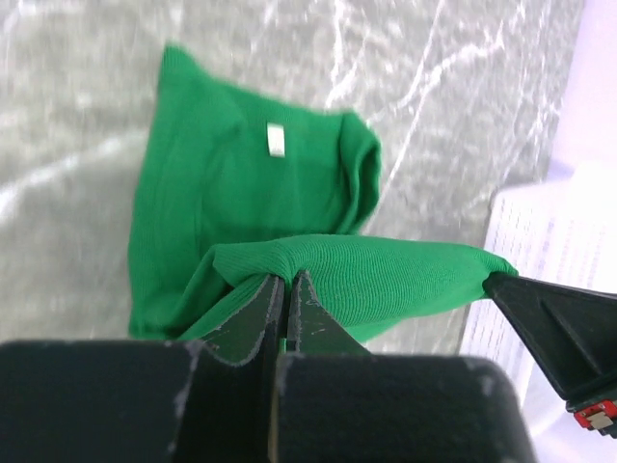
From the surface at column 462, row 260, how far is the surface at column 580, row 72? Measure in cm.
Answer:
62.1 cm.
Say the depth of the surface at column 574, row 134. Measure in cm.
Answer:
63.3 cm.
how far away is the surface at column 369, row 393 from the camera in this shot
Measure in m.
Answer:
0.031 m.
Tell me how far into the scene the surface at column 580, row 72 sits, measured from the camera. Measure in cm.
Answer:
63.1 cm.
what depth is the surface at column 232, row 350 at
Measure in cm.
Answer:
7.3 cm.
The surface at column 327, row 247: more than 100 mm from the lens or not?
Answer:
Yes.
